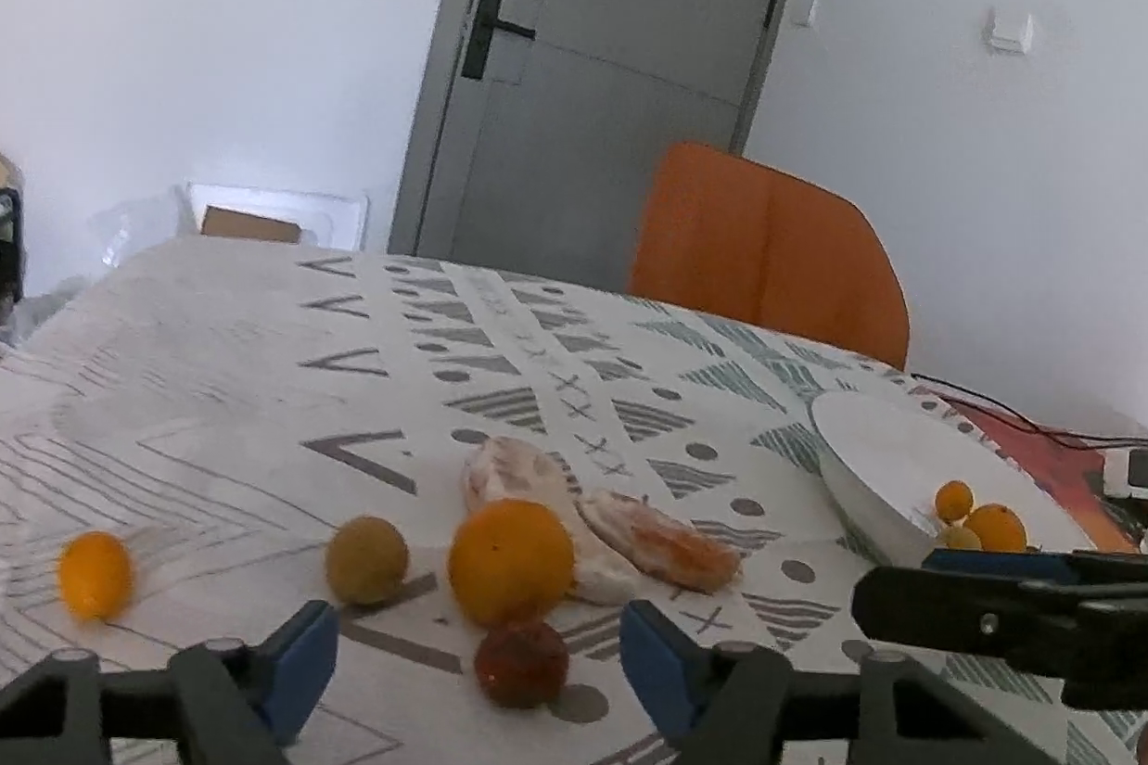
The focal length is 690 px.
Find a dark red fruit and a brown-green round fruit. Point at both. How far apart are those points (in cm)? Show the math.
Dark red fruit: at (520, 663), depth ≈ 17.7 cm
Brown-green round fruit: at (366, 559), depth ≈ 19.8 cm
Difference across the image ≈ 5.0 cm
Depth difference = 19.8 − 17.7 = 2.1 cm
Distance = √(difference across the image² + depth difference²) = √(5.0² + 2.1²) = 5.4 cm
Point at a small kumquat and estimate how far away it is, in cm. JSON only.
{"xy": [95, 575], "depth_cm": 16.4}
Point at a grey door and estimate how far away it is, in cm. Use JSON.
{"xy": [609, 36], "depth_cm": 149.9}
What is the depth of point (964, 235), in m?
0.995
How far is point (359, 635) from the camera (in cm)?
19.1
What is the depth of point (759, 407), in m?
0.422
